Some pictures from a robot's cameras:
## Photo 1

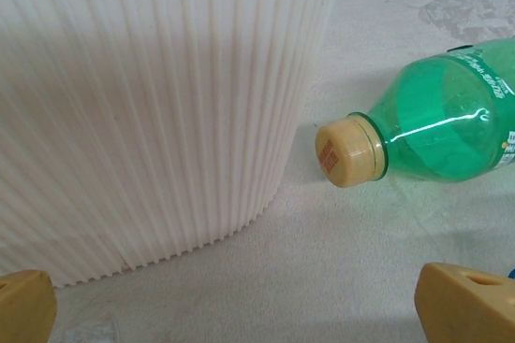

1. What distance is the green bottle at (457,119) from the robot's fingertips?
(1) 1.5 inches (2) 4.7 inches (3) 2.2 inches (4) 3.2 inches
(2)
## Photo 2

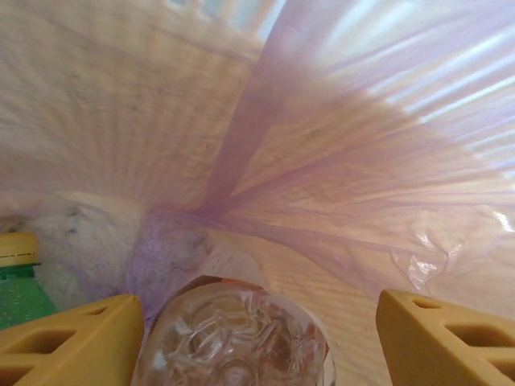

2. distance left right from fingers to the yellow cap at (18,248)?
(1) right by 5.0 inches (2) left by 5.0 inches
(2)
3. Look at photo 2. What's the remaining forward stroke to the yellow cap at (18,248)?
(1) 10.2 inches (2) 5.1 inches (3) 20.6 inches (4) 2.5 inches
(4)
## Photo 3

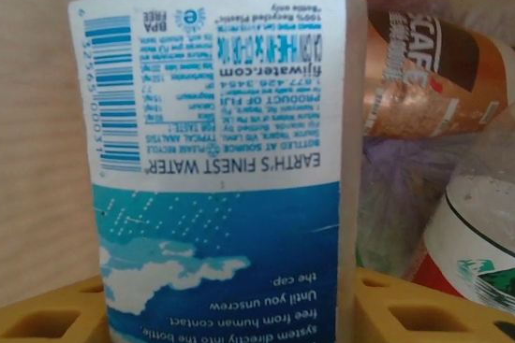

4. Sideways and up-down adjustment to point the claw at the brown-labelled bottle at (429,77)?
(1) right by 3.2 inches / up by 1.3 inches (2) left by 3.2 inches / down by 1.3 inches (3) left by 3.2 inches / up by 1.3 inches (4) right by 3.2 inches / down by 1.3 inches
(1)
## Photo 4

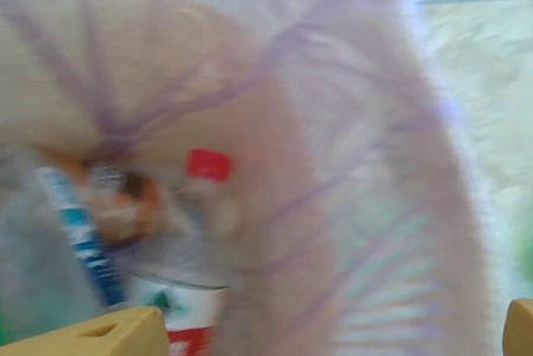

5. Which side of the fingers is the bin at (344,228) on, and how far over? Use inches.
right by 0.2 inches
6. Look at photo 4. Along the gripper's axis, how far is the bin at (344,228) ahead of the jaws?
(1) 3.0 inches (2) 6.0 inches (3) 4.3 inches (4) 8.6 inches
(1)
